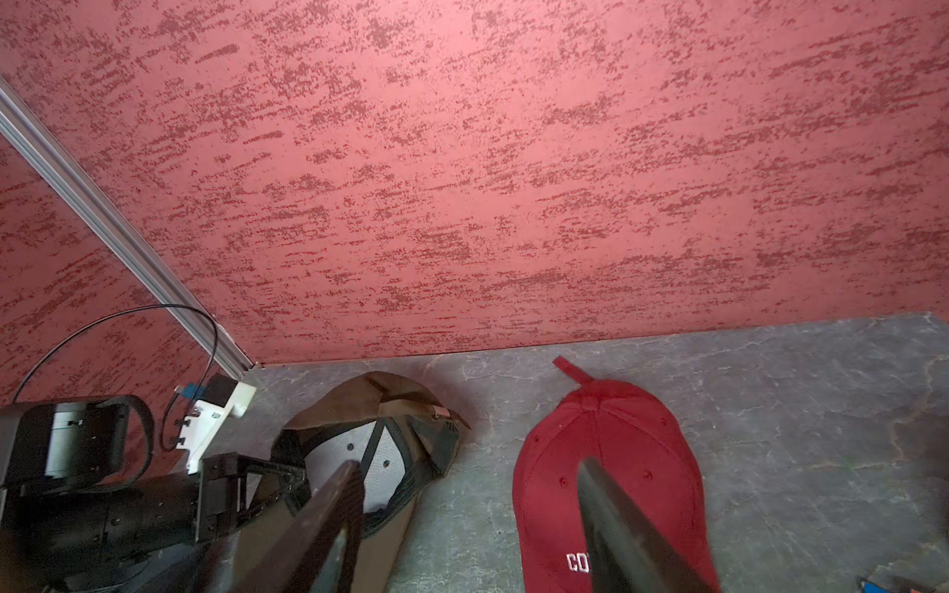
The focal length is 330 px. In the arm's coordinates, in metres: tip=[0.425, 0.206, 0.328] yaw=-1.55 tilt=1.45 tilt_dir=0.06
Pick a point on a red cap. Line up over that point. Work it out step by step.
Red cap: at (608, 423)
Spot straight below the gripper: below the picture
Error right in the picture ≈ 0.069 m
Error up in the picture ≈ 0.144 m
Picture right, in the arm's axes = (cos(yaw), sin(yaw)) = (cos(-1.55), sin(-1.55)) = (0.021, -1.000)
Picture up, in the arm's axes = (-sin(yaw), cos(yaw)) = (1.000, 0.021)
Move = error right · picture right + error up · picture up = 0.069 · (0.021, -1.000) + 0.144 · (1.000, 0.021) = (0.145, -0.066) m
Target = tip + move = (0.425, 0.206) + (0.145, -0.066) = (0.570, 0.140) m
Length of the move = √(0.145² + (-0.066)²) = 0.159 m
Lined up before moving (within 0.02 m)? 0.159 ≥ 0.02, so no
